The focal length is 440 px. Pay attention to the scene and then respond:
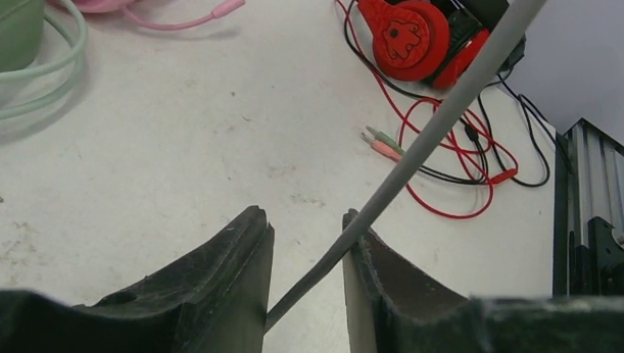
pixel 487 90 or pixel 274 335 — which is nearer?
pixel 274 335

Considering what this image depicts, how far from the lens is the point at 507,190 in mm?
466

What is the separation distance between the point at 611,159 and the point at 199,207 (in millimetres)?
593

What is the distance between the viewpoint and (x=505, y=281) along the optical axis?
384 mm

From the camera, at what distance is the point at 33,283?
237 millimetres

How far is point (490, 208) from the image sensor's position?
0.44m

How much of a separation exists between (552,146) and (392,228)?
329 millimetres

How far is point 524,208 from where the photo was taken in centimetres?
45.9

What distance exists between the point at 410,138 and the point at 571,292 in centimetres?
21.0

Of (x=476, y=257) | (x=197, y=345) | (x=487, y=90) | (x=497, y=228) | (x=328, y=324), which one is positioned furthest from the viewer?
(x=487, y=90)

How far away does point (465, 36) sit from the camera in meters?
0.47

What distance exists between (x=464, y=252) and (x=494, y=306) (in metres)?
0.37

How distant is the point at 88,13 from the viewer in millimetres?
370

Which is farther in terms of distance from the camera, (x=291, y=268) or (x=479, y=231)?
(x=479, y=231)

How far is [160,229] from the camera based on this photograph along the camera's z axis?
0.931 feet

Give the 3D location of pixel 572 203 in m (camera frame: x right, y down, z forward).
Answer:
(0.306, 0.032, 0.513)

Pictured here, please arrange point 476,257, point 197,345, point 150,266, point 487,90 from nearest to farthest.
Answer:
point 197,345
point 150,266
point 476,257
point 487,90

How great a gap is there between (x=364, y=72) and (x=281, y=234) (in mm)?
243

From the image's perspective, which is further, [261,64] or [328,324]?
[261,64]

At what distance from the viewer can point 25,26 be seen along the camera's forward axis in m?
0.28

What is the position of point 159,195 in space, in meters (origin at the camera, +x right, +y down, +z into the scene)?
(-0.102, 0.013, 0.298)

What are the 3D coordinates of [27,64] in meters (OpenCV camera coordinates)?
(-0.195, -0.077, 0.301)

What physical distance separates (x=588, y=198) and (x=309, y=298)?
1.349 feet
